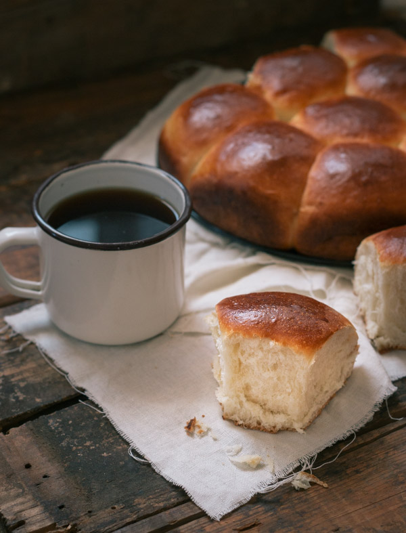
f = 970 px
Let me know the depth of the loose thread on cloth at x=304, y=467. 0.450 m.
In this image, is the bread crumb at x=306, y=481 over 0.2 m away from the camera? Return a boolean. True
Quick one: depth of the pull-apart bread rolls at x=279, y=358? 0.454 m.
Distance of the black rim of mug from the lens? 0.464 m.
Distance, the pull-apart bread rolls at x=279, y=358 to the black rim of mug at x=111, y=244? 0.097 m.
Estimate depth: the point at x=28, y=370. 0.497 m.
